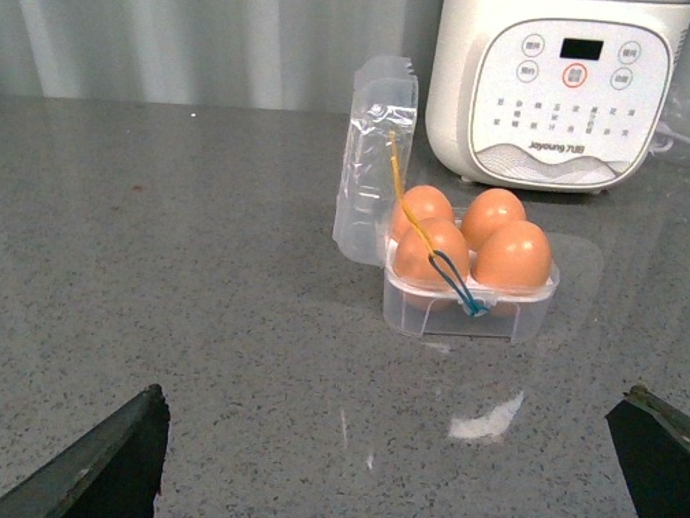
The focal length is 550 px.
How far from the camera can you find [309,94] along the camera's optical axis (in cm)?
73.7

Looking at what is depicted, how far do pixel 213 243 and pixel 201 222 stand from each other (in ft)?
0.131

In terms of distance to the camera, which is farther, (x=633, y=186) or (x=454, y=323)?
(x=633, y=186)

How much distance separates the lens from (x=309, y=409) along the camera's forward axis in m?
0.261

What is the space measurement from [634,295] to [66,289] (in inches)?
14.79

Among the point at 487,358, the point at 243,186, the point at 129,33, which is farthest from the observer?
the point at 129,33

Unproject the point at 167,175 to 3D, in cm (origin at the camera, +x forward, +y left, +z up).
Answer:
(51.8, 16.8, 7.8)

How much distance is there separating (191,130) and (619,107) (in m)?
0.452

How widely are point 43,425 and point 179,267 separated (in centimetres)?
14.9

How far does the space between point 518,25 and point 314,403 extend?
0.336m

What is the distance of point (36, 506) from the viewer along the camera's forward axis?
6.6cm

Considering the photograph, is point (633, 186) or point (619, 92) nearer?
point (619, 92)

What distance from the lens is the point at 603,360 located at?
1.007ft

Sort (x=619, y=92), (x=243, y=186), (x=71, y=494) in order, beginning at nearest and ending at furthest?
1. (x=71, y=494)
2. (x=619, y=92)
3. (x=243, y=186)

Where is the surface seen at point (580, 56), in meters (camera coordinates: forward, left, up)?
(0.433, -0.183, 0.157)

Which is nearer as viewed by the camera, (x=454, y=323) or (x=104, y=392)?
(x=104, y=392)

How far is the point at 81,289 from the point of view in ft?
1.124

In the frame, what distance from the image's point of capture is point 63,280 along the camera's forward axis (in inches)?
13.77

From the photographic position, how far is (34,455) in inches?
8.98

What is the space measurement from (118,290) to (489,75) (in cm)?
32.7

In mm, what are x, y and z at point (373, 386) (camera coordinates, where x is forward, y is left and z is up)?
(277, -15, -65)

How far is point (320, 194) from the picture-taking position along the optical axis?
49.4 cm

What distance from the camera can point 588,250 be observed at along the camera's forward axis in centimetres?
42.5
